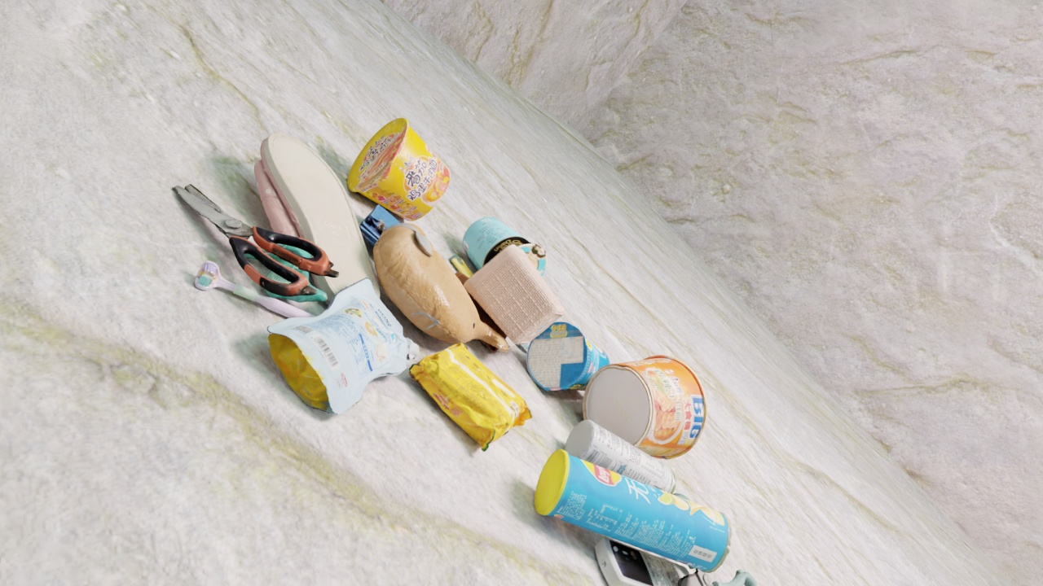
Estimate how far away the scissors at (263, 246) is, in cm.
79.7
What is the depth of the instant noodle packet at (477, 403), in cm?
85.7
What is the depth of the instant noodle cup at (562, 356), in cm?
108.6
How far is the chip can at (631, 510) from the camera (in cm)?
81.8
